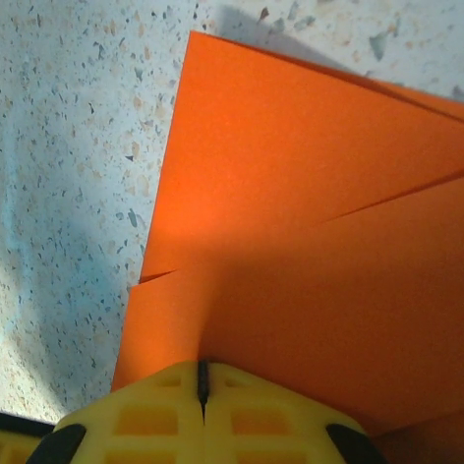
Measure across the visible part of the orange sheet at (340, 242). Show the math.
Physical size ≈ 5.6 cm
Edge pixels: (311, 395), (372, 82)
Size in the image = √((372 − 311)² + (395 − 82)²) = 319 px
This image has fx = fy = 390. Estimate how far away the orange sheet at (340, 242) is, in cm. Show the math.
Distance from the camera = focal length × physical size / size in the image = 390 × 5.6 / 319 = 6.8 cm
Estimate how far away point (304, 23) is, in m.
0.064
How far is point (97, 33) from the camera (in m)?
0.102
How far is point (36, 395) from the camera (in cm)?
17.9
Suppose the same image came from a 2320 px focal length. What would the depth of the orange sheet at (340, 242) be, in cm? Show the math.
Distance from the camera = focal length × physical size / size in the image = 2320 × 5.6 / 319 = 40.7 cm
